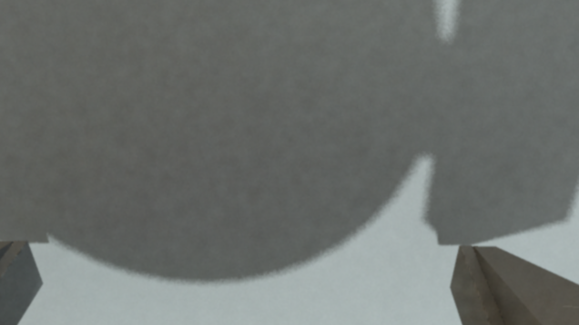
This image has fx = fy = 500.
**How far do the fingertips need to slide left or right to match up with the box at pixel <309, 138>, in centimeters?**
right by 1.1 cm

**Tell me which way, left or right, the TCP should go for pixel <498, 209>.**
right

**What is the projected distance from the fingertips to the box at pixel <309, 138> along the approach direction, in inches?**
0.3 in

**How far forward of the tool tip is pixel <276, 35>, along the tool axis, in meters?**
0.008 m

